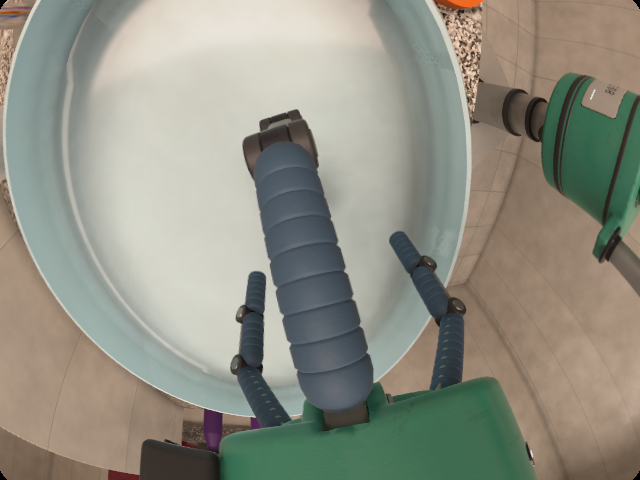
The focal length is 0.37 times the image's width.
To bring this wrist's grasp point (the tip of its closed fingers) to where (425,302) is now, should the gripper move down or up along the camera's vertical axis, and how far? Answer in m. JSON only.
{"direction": "down", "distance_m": 0.053}

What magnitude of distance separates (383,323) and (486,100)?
0.76 m

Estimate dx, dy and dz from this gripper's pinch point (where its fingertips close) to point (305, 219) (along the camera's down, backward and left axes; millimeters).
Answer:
(9, 129, 0)

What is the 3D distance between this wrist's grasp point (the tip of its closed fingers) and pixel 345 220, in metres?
0.12

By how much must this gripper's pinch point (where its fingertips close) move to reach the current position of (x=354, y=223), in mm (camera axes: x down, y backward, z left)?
(-8, -119, -46)

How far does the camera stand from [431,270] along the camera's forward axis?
0.16 m

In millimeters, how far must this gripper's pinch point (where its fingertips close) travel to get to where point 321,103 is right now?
123

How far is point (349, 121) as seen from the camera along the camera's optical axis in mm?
219

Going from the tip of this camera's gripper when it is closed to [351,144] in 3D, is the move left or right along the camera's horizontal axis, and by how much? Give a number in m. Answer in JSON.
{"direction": "right", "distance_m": 0.036}

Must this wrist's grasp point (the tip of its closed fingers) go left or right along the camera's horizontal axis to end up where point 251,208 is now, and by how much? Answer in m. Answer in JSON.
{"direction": "left", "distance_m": 0.075}

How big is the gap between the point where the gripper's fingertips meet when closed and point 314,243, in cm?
13.1

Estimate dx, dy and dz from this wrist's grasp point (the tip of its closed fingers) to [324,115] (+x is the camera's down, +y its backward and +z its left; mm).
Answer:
(-110, -36, -7)

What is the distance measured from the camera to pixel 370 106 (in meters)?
0.21

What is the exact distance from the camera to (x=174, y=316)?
355mm

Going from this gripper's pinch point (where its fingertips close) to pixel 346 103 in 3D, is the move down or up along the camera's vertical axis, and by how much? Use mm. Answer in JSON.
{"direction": "up", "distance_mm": 122}

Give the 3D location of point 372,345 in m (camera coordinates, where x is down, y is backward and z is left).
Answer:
(0.213, -0.440, -0.106)

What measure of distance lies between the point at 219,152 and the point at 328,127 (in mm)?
113

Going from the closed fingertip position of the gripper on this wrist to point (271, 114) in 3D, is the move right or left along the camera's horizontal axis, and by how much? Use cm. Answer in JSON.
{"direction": "left", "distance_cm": 4.4}

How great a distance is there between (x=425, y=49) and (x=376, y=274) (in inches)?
11.98

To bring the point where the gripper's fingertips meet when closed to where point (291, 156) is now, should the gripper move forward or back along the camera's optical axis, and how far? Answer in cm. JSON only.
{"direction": "back", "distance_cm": 12.5}
